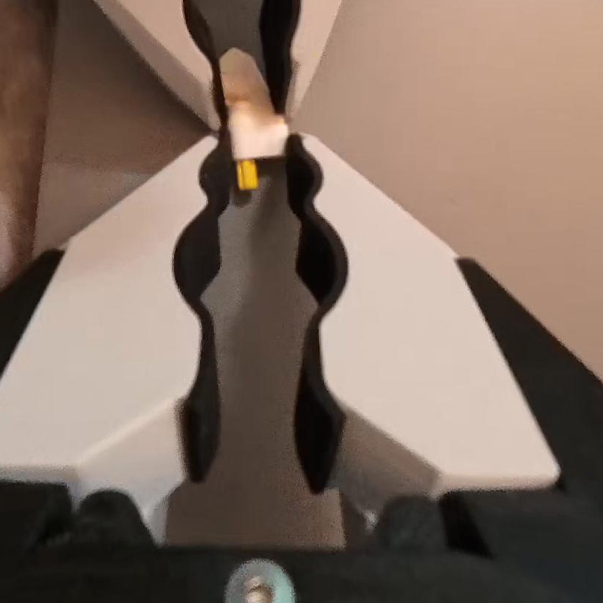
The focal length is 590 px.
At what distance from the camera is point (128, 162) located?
0.155 metres

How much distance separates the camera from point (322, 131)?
15.2 cm

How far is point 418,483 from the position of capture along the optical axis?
7.0cm

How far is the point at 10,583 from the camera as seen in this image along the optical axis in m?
0.055

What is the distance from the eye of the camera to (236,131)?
0.146 m

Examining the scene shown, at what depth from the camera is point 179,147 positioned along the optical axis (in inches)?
6.07

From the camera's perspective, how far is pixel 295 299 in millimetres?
161
